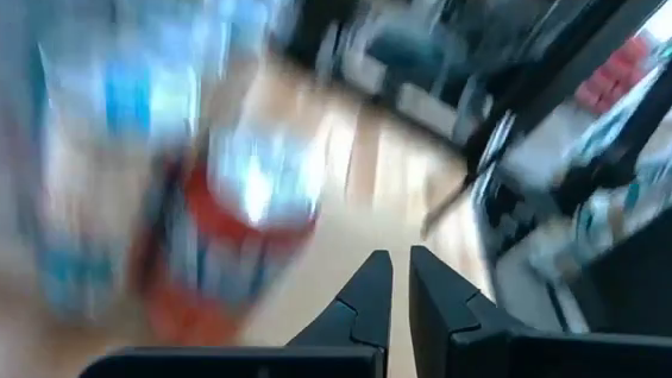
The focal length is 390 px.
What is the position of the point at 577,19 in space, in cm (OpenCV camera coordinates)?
(36.8, -25.8, 57.2)

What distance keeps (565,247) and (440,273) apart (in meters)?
2.667

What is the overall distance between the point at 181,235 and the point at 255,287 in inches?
1.76

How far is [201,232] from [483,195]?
23.13 inches

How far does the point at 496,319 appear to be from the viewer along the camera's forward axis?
0.208 feet

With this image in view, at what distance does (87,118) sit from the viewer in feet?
0.465

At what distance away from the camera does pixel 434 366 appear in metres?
0.072

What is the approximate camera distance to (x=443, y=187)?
0.626 meters

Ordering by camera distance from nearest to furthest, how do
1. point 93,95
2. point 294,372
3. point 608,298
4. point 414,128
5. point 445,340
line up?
point 294,372
point 445,340
point 93,95
point 414,128
point 608,298

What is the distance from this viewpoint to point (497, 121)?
0.682m

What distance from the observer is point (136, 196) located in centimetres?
16.8

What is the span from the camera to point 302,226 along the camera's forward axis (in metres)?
0.182

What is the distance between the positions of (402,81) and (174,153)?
1.950 ft

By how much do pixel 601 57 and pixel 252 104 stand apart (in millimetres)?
545

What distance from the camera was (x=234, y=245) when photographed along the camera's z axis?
0.589 feet

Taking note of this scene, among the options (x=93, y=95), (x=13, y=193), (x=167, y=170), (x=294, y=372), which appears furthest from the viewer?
(x=13, y=193)

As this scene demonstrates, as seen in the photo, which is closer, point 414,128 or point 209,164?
point 209,164

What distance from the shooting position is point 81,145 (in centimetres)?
14.7

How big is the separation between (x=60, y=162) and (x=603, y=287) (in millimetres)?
2516

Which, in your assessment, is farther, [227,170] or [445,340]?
[227,170]

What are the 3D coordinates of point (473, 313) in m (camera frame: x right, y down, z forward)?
(0.024, 0.022, 0.066)

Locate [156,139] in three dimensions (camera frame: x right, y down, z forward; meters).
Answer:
(-0.068, -0.019, 0.150)
